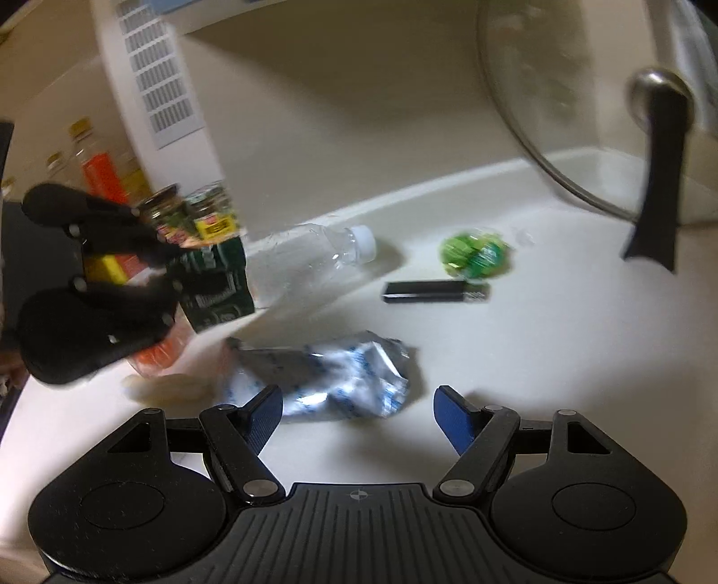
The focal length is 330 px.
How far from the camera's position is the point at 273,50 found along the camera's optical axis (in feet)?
0.663

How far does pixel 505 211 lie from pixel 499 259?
118 mm

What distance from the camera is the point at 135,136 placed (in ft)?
1.200

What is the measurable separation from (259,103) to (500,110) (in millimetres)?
232

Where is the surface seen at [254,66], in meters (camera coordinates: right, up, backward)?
(-0.080, 0.193, -0.206)

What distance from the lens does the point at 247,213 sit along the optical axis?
0.897 feet

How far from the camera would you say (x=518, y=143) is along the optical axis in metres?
0.301

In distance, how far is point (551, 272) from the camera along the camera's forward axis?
24.5cm

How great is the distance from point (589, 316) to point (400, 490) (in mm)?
213

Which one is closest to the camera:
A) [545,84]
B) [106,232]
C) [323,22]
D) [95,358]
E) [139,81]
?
[95,358]

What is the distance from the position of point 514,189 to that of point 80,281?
381 mm

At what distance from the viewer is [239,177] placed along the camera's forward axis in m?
0.254

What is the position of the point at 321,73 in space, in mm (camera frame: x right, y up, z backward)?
(-28, 193, -224)

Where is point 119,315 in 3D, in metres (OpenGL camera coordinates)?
(-0.116, -0.003, -0.135)

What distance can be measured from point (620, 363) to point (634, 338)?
0.028 m

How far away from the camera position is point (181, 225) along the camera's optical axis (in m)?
0.399

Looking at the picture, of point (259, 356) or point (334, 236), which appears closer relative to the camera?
point (259, 356)

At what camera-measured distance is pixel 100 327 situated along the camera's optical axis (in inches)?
4.85

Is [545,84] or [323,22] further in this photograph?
[545,84]

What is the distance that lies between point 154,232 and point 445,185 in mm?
253

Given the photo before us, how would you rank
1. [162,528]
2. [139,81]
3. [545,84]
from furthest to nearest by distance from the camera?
[139,81]
[545,84]
[162,528]

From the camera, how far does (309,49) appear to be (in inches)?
8.24

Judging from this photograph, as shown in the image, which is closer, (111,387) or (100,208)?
(100,208)
